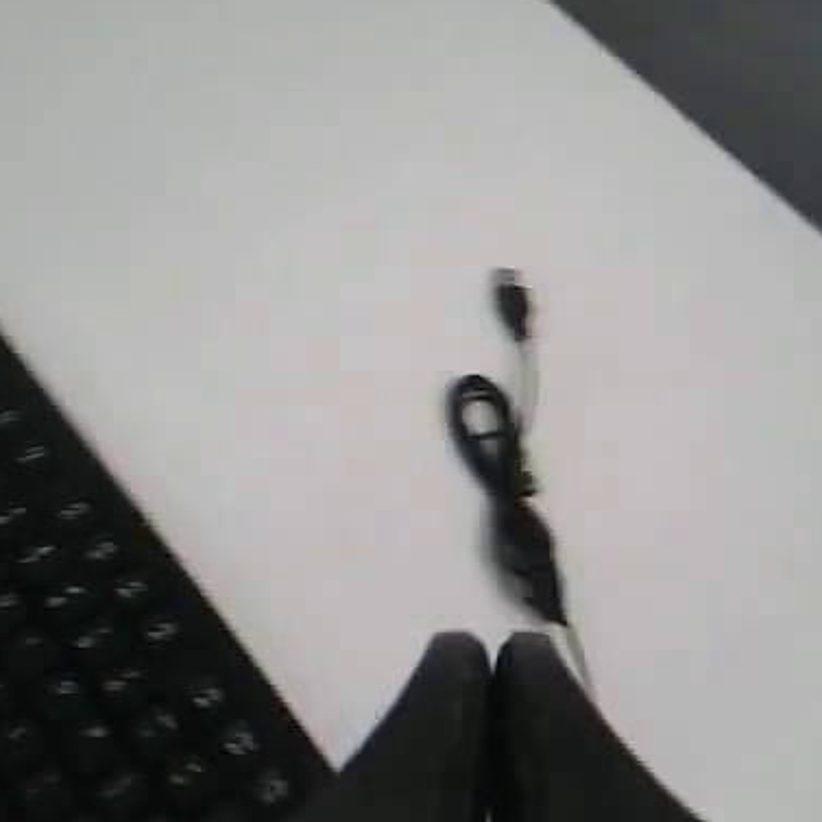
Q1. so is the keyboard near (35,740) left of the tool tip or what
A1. yes

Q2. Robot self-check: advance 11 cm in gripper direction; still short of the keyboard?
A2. yes

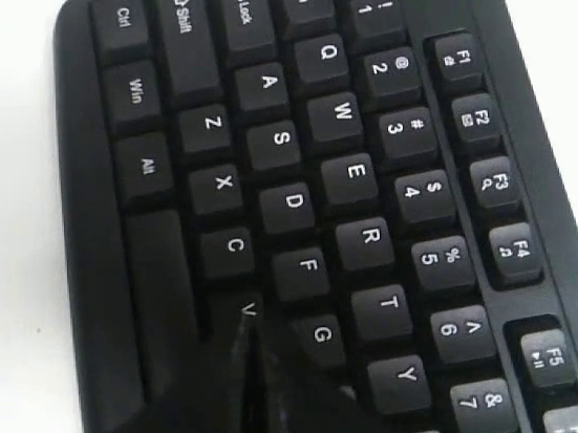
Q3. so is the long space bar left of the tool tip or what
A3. yes

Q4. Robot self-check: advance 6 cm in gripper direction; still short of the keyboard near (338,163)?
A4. no

